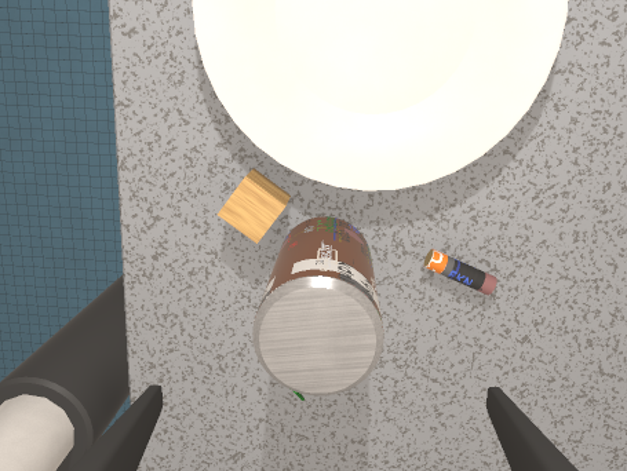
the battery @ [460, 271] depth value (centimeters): 35.5
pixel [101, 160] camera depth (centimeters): 109.5
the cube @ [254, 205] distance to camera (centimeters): 33.0
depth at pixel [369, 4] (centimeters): 31.6
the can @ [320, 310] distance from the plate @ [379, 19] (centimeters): 19.1
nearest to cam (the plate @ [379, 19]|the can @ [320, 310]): can
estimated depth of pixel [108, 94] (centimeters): 105.3
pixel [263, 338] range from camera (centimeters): 25.7
